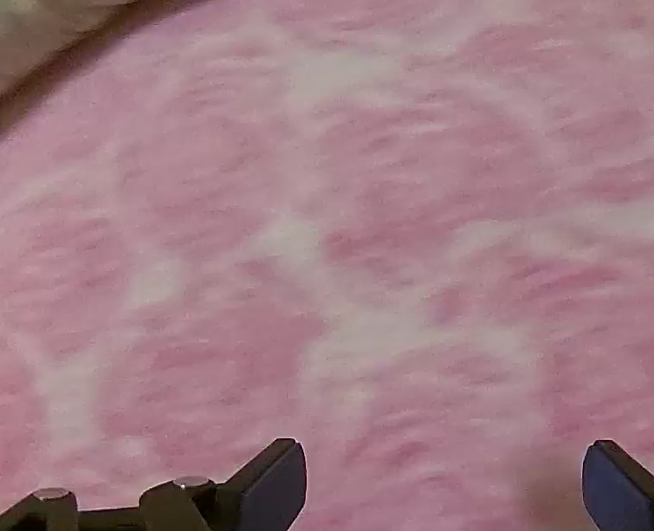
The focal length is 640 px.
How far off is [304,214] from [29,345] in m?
0.198

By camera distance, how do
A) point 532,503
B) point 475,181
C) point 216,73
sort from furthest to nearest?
point 216,73 > point 475,181 > point 532,503

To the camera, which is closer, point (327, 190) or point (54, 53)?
point (327, 190)

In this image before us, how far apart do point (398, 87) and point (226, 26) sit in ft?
0.461

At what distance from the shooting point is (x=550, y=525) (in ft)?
0.839

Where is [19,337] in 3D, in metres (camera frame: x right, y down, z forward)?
(-0.203, 0.043, 0.383)

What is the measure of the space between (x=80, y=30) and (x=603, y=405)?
0.436 m

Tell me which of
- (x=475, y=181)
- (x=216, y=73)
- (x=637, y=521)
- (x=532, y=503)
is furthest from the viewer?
(x=216, y=73)

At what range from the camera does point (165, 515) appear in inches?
3.43

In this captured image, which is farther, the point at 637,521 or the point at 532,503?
the point at 532,503

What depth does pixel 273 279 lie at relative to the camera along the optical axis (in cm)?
34.2

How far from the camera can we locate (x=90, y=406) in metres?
0.350

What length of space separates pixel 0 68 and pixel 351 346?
35.4 centimetres

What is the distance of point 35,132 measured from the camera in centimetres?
44.3

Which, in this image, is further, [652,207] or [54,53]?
[54,53]

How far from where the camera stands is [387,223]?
1.093ft

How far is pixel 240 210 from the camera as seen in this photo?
0.363 metres

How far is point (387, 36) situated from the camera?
37.8 cm

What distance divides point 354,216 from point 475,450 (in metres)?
0.138

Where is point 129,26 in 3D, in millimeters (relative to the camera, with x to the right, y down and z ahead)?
(-155, -182, 451)

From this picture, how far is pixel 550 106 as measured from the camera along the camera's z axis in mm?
331

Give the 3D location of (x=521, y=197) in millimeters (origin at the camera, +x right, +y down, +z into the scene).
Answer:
(99, -36, 317)

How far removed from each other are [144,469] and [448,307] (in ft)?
0.607
